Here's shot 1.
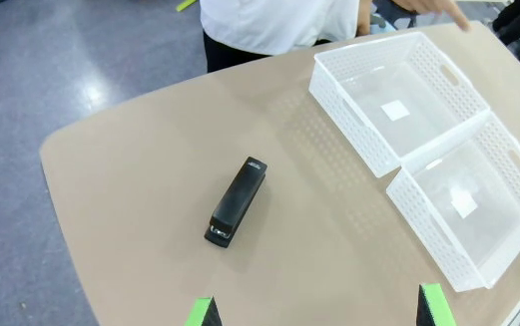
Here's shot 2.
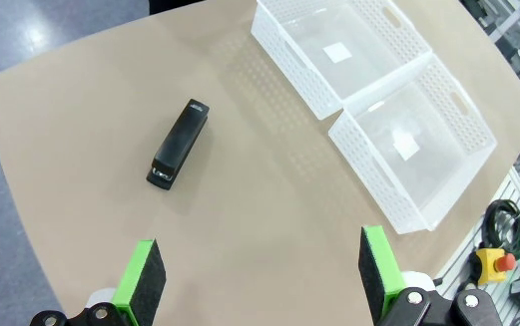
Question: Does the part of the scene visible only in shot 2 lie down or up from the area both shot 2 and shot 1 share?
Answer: Down.

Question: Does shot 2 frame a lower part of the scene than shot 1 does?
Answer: Yes.

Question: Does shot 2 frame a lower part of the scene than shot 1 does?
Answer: Yes.

